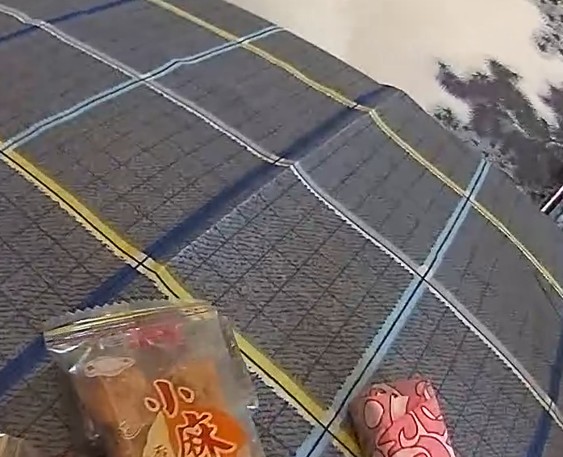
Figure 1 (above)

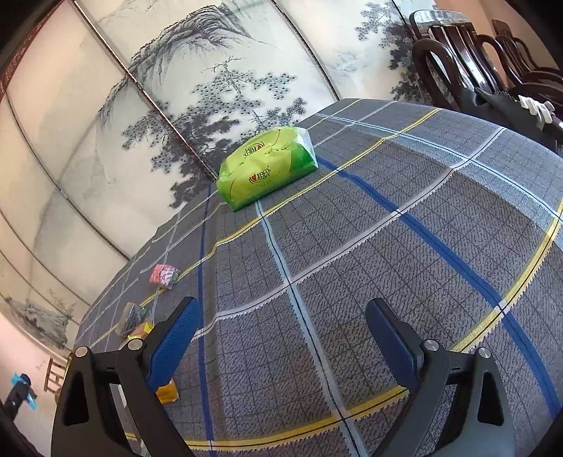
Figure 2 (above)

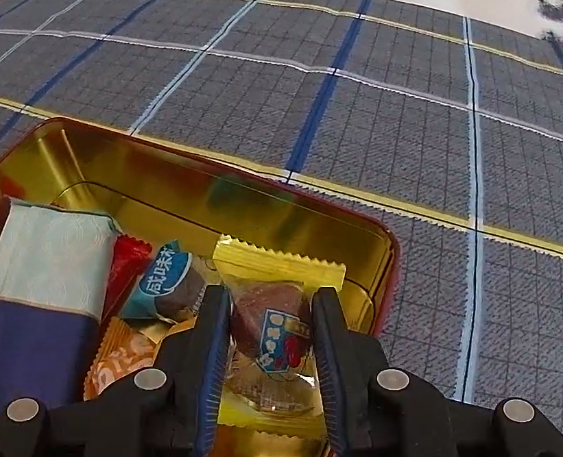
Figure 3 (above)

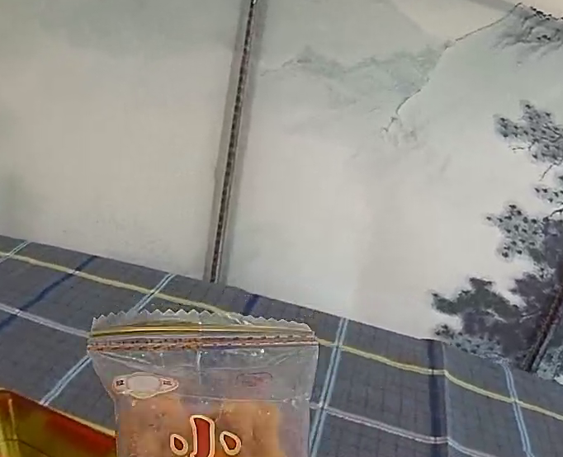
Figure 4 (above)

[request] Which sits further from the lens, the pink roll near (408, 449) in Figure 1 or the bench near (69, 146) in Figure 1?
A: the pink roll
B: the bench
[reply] B
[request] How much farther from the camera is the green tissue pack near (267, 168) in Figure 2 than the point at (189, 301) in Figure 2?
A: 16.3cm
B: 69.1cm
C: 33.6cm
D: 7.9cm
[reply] A
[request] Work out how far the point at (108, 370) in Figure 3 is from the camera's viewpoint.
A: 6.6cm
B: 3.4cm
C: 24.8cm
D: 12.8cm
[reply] D
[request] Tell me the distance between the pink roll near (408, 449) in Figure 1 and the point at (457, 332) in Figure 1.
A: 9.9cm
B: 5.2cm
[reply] A
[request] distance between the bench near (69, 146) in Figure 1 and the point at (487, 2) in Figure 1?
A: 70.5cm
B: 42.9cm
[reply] B
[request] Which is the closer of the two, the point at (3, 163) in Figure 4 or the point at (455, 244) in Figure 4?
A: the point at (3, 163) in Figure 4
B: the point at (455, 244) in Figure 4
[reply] B
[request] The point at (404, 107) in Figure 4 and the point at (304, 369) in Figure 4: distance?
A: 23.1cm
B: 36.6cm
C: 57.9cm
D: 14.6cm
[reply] C
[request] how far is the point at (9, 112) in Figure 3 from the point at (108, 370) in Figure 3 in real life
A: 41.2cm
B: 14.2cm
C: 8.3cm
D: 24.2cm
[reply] D
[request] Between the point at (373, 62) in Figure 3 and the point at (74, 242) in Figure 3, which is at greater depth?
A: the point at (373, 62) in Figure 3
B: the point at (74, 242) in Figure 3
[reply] A
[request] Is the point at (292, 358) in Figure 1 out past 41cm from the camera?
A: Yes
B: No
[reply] B
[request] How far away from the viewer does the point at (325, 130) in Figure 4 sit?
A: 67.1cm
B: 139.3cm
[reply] A
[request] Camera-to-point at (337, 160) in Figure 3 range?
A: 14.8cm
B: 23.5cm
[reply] B
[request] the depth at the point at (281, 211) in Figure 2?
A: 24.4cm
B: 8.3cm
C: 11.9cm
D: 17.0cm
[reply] A
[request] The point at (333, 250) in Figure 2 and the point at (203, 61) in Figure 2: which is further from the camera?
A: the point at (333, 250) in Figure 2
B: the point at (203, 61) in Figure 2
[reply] B
